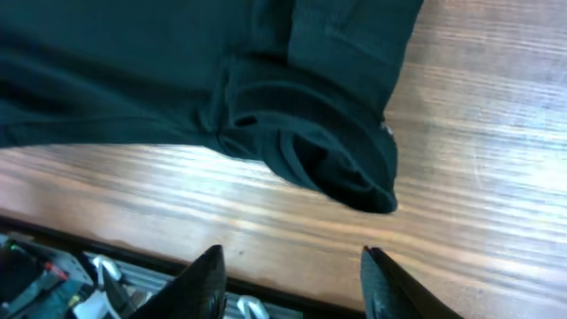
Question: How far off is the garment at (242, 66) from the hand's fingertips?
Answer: 4.4 inches

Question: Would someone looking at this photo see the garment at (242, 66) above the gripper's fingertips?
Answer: yes

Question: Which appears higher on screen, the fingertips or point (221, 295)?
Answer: the fingertips

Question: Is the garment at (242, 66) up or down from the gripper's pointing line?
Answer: up

